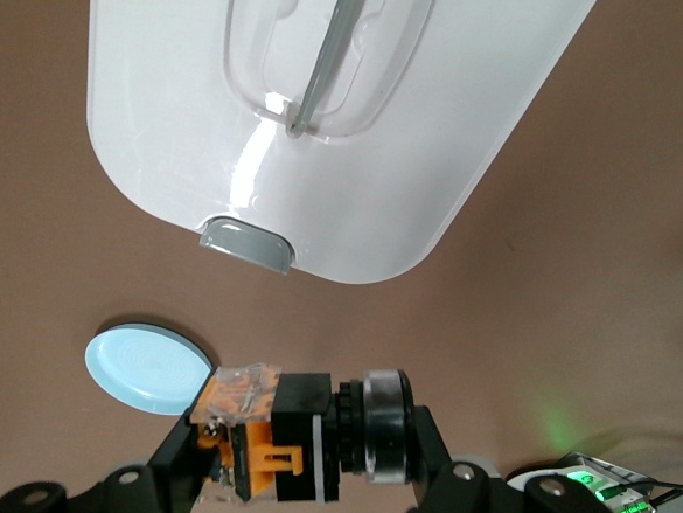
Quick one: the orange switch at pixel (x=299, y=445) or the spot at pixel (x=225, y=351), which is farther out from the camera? the spot at pixel (x=225, y=351)
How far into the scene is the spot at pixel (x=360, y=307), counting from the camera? about 55.2 cm
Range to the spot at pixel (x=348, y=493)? about 84.0 cm
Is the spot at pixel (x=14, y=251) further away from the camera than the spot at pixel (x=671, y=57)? yes
